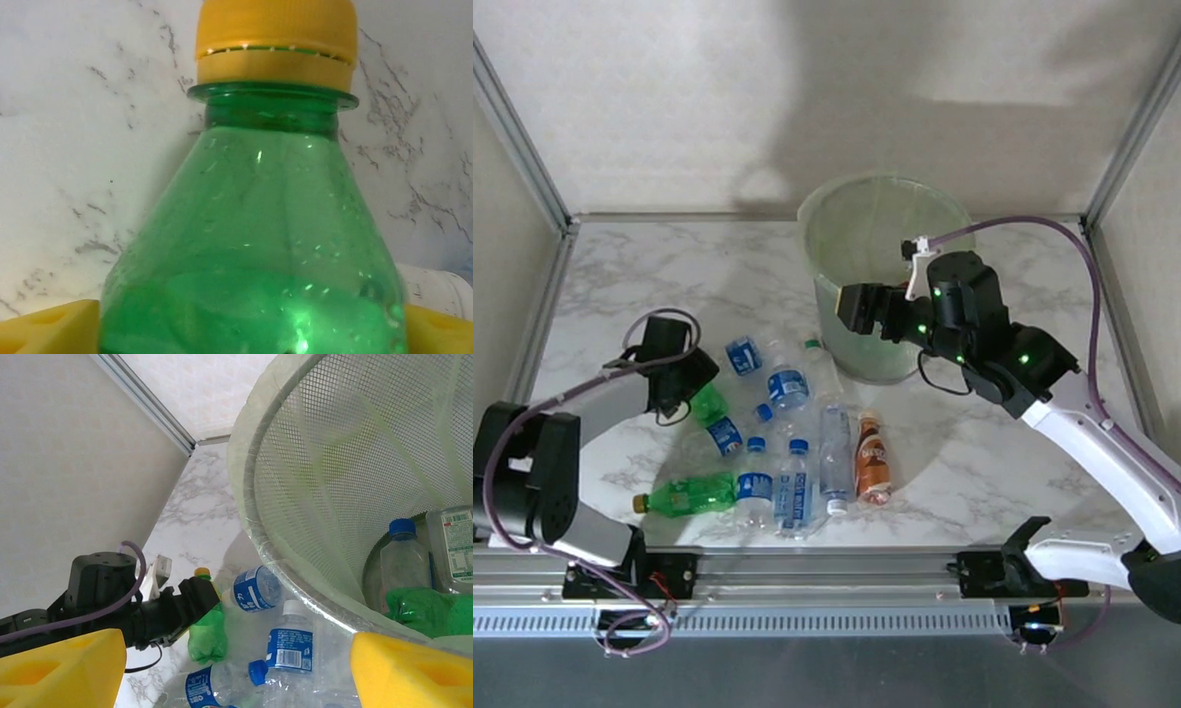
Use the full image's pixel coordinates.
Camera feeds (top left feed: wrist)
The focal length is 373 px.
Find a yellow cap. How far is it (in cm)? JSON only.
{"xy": [277, 29], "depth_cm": 7.7}
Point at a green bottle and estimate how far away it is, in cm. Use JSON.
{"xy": [251, 265], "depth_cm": 7.0}
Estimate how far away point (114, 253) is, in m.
0.097
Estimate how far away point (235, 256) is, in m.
0.071
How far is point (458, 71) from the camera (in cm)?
12.7
